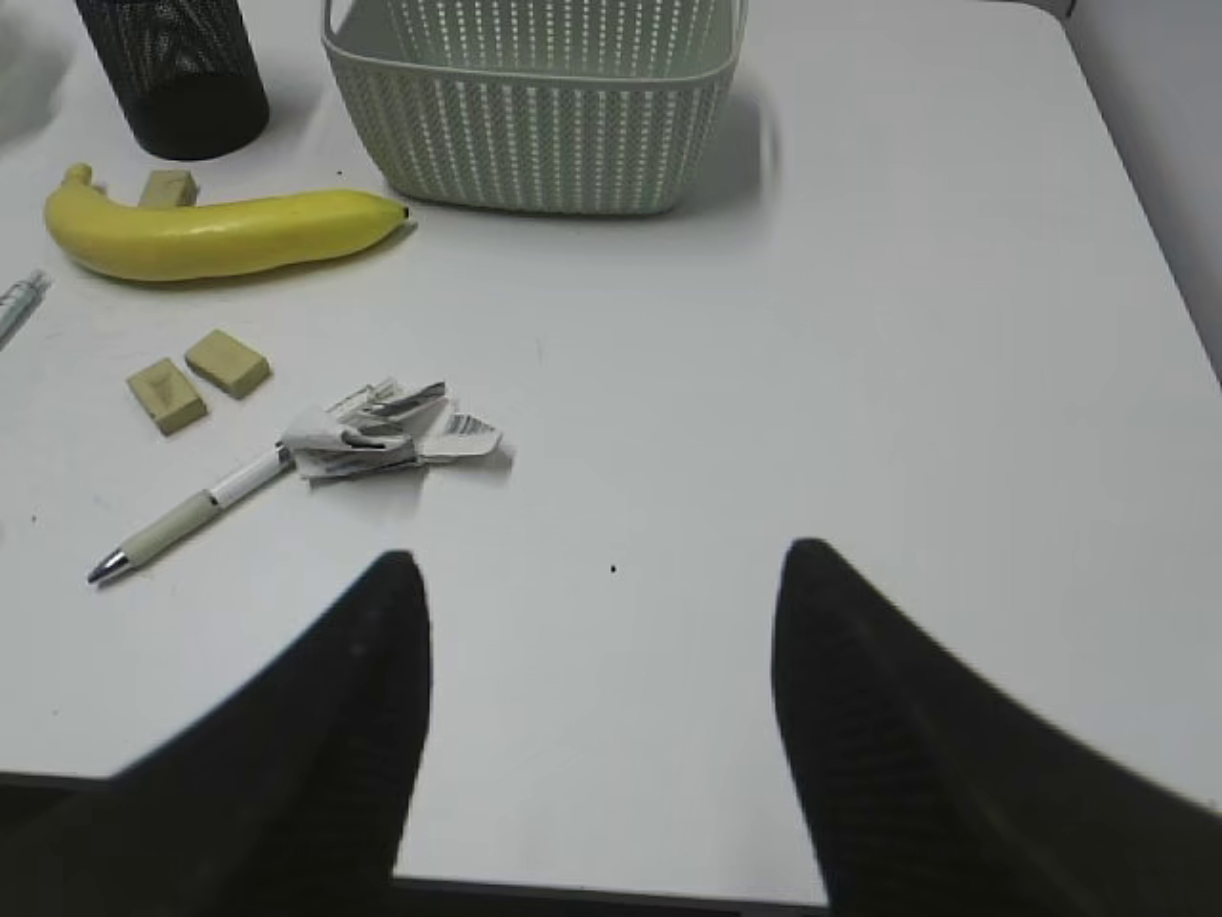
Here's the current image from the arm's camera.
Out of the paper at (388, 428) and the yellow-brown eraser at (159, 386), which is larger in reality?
The paper

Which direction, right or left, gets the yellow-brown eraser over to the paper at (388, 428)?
Right

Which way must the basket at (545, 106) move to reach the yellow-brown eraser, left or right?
Left

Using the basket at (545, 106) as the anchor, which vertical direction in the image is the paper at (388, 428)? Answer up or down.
Down

